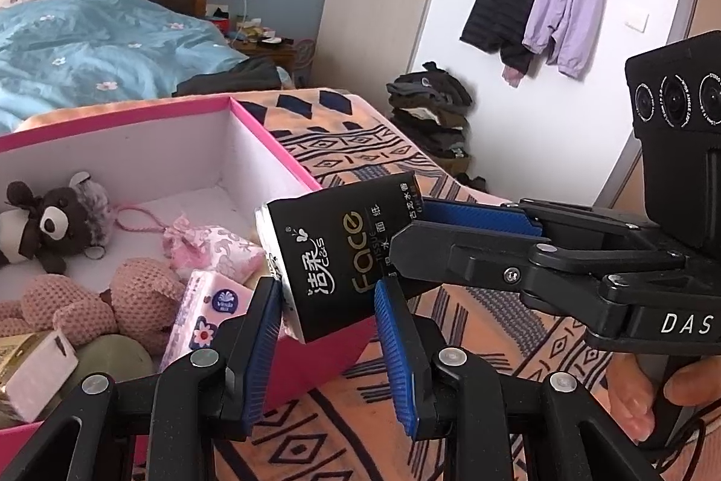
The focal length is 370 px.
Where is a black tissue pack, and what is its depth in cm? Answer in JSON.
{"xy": [338, 260], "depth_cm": 12.1}
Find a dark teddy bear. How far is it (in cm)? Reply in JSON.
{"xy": [27, 223], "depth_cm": 22.6}
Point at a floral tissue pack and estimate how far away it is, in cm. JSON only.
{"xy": [208, 305], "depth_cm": 19.6}
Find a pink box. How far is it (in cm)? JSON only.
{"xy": [87, 127], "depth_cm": 25.7}
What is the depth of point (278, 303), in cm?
11.2
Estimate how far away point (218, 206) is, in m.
0.36
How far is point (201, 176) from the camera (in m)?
0.36
